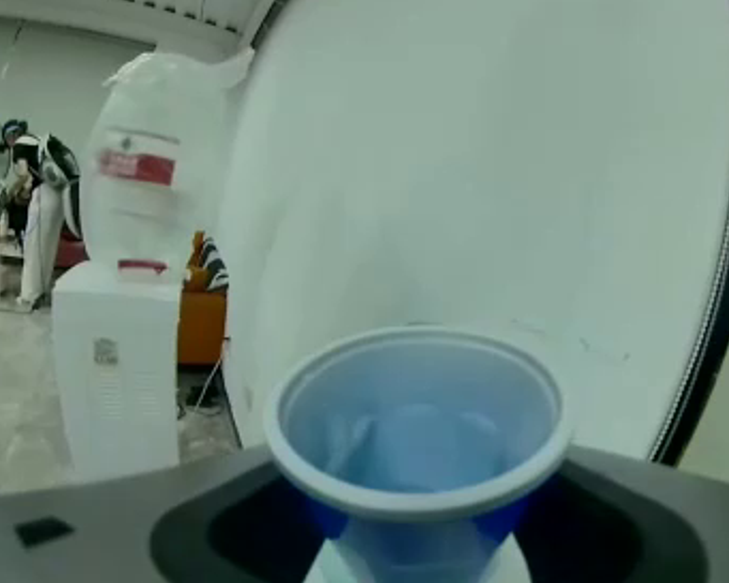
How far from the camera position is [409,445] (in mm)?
104

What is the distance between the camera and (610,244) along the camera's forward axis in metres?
0.210

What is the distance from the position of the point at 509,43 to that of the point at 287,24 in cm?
212.9

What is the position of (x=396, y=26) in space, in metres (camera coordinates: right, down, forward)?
(0.048, -0.536, 0.533)

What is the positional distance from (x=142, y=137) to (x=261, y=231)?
65.5cm

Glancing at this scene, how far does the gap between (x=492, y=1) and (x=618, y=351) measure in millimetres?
468

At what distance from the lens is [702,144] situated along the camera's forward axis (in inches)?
5.66

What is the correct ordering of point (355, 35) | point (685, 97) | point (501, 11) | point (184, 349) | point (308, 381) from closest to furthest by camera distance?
point (308, 381) < point (685, 97) < point (501, 11) < point (355, 35) < point (184, 349)

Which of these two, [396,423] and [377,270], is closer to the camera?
[396,423]

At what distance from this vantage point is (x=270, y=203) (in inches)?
45.79

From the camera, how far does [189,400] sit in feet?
5.284

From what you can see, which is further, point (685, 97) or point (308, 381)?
point (685, 97)

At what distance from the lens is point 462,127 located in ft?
1.184

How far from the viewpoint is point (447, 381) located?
9.7cm

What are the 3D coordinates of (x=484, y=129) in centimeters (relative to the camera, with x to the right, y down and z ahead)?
(13.6, -19.1, 33.2)

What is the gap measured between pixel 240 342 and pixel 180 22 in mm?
3913

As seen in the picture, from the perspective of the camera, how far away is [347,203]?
0.614 metres

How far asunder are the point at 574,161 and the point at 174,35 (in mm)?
4516

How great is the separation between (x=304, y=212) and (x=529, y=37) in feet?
2.123

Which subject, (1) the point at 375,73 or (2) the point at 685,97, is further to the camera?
(1) the point at 375,73

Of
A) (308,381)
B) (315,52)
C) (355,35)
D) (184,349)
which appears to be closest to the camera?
(308,381)

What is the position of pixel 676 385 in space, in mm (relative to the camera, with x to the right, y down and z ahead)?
(218, 72, 162)

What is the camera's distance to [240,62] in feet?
1.912
